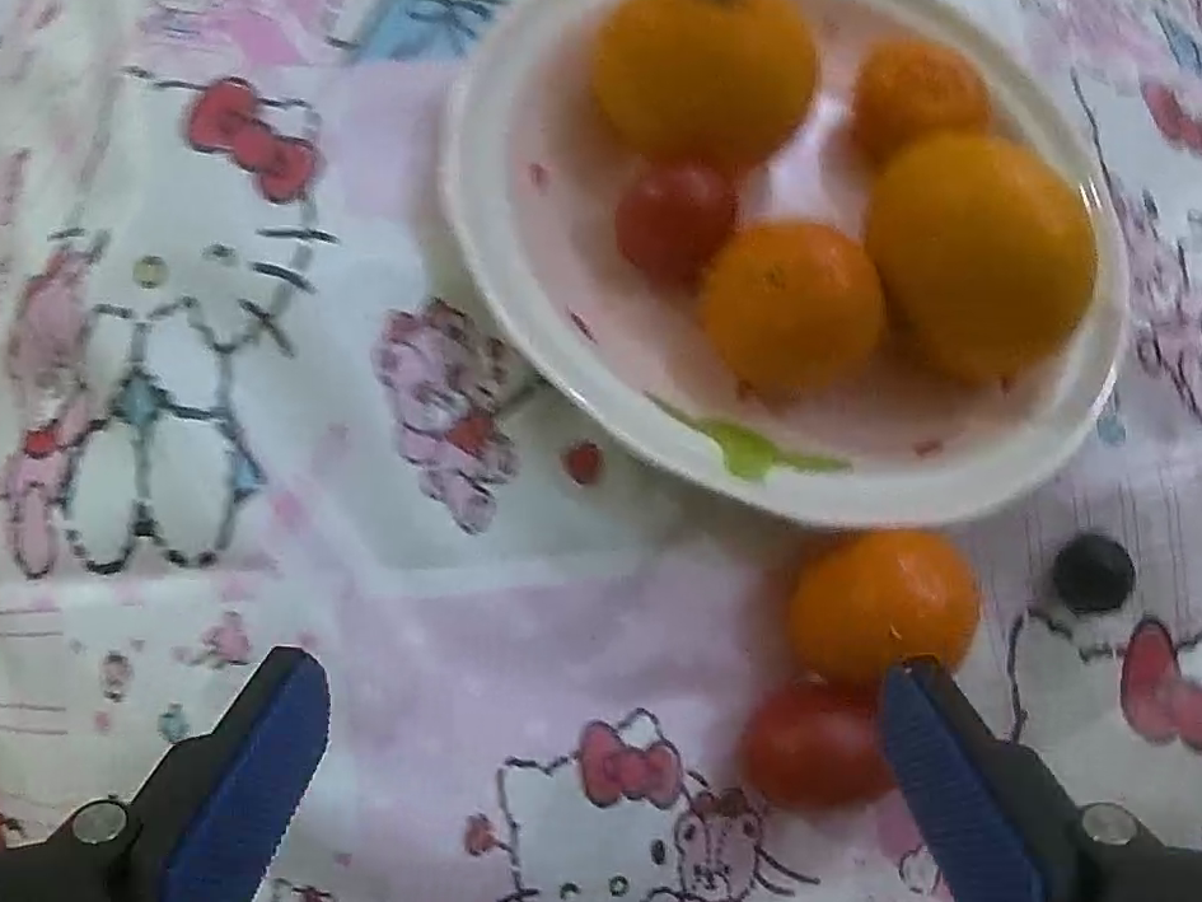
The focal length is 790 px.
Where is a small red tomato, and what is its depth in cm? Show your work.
Pixel: (677, 211)
Edges: (631, 183), (717, 251)
Span in pixels = √((717 - 631)² + (251 - 183)²) = 110 px
Actual span ≈ 2.7 cm
Depth = focal length · actual span / span in pixels = 790 · 2.7 / 110 = 19.4 cm
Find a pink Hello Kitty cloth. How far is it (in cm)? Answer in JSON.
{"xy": [197, 401], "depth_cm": 16.0}
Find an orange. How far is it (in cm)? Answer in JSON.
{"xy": [706, 68], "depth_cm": 17.4}
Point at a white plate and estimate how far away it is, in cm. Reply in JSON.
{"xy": [897, 447], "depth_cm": 18.6}
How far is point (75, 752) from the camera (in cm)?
13.8
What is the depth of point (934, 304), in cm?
17.0
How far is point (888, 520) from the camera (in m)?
0.16
